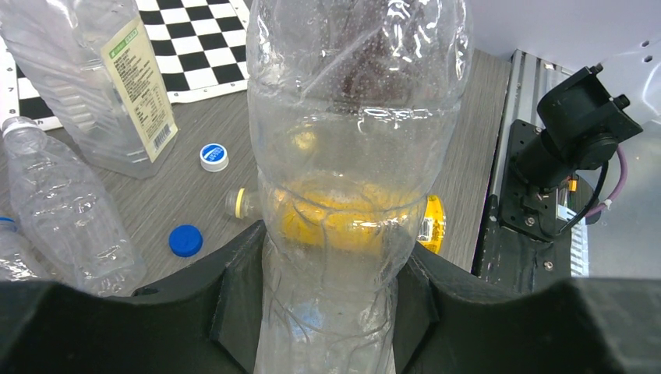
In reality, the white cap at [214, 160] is 3 cm wide.
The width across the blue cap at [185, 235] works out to 3 cm.
